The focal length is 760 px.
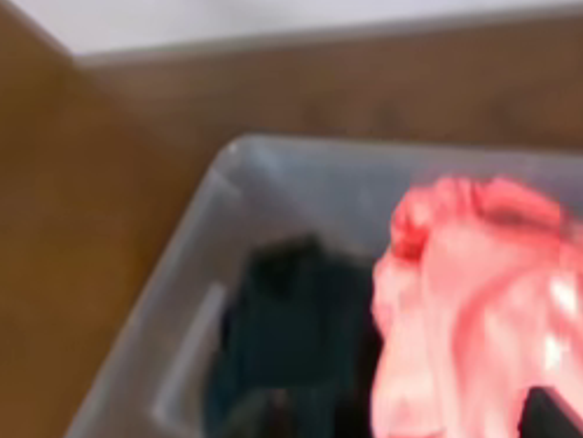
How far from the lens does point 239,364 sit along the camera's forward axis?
1.550 ft

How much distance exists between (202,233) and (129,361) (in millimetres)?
90

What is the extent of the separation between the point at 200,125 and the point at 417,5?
282mm

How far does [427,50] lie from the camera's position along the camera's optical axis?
66.8cm

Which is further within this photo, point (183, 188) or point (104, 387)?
point (183, 188)

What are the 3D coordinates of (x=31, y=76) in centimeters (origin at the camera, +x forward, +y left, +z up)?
(108.3, 34.7, 19.6)

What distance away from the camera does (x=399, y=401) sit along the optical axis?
1.243 ft

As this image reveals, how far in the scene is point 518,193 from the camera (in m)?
0.37

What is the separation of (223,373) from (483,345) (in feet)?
0.62

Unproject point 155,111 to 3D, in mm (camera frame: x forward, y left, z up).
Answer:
(919, 155, 128)

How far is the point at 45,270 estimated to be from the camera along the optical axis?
0.87m

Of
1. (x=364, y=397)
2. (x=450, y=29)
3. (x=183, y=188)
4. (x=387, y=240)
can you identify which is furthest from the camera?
(x=183, y=188)

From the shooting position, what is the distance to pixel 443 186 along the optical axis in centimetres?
40.5

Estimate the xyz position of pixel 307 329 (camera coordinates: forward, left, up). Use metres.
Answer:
(0.464, -0.012, -0.065)

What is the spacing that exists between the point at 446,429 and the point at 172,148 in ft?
1.82

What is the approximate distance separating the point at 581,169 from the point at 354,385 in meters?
0.17

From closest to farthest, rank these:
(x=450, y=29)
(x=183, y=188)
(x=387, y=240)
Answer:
(x=387, y=240) → (x=450, y=29) → (x=183, y=188)

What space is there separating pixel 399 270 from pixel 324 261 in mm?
96

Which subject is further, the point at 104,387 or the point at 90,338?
the point at 90,338

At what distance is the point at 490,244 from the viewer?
1.170 ft

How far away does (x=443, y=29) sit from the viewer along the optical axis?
0.67m

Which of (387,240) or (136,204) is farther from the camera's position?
(136,204)

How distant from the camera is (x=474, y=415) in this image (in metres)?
0.35
